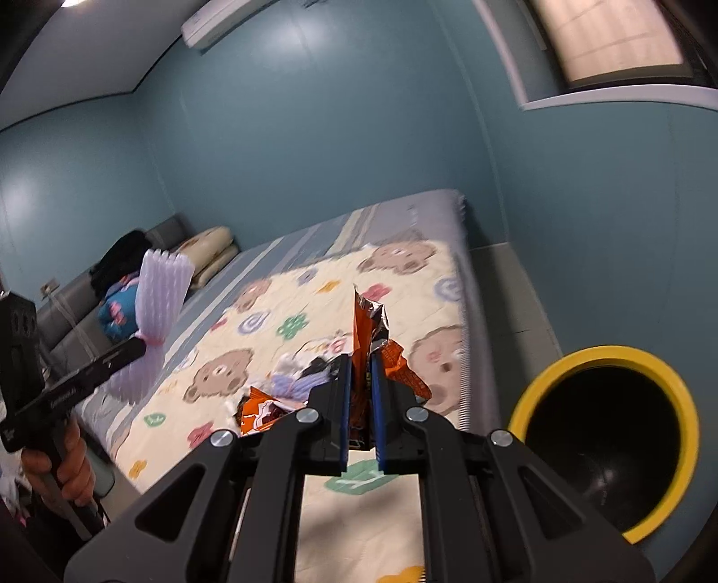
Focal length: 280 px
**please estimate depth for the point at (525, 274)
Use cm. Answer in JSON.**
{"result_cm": 131.8}

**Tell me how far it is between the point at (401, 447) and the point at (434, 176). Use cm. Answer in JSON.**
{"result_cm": 176.2}

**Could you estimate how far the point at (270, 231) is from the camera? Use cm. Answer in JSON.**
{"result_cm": 209.7}

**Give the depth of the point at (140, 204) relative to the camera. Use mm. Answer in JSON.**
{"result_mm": 1852}

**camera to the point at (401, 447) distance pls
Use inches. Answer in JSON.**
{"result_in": 2.7}

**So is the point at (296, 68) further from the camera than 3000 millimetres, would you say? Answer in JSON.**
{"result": false}

